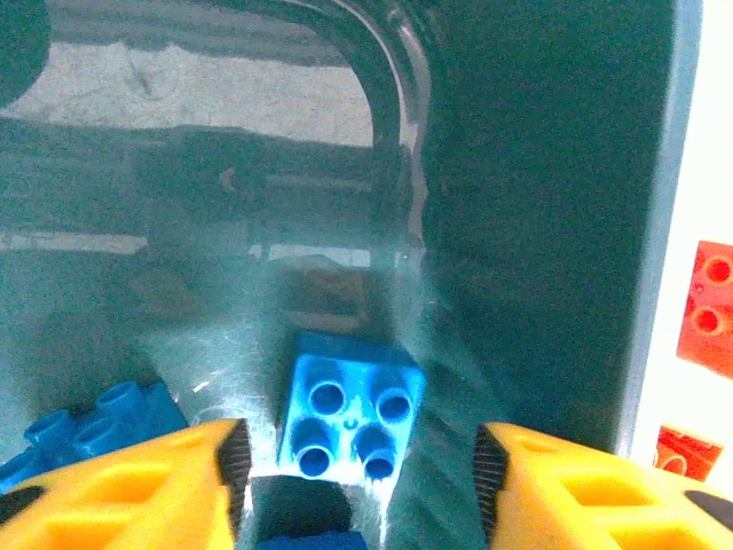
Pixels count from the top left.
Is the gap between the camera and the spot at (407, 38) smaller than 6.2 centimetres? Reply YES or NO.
NO.

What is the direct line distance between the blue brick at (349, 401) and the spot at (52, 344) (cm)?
Straight line: 7.2 centimetres.

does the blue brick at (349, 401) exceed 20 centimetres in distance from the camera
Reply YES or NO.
NO.

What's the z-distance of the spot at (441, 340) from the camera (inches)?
4.8 inches from the camera.

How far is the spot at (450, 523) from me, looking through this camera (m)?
Looks like 0.121 metres.

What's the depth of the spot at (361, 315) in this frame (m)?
Roughly 0.127 metres.

